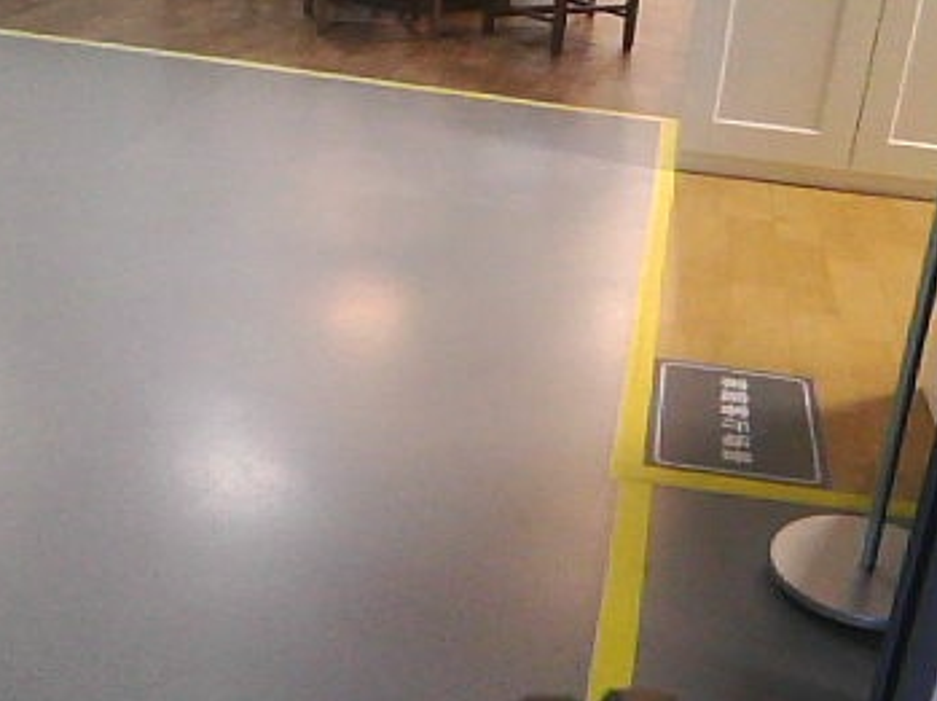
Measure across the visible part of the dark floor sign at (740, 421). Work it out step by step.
True span ~ 28.3 cm
Opposite edges: (654, 411), (817, 431)
Apparent span = sqrt((817 - 654)**2 + (431 - 411)**2) = 164 px
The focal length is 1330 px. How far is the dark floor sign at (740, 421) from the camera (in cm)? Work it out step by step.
Distance from the camera = focal length * true span / apparent span = 1330 * 28.3 / 164 = 229.5 cm
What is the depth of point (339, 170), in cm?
341.5
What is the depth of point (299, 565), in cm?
178.2
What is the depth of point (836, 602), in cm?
175.3
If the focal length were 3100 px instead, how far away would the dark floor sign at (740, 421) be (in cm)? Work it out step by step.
Distance from the camera = focal length * true span / apparent span = 3100 * 28.3 / 164 = 534.9 cm
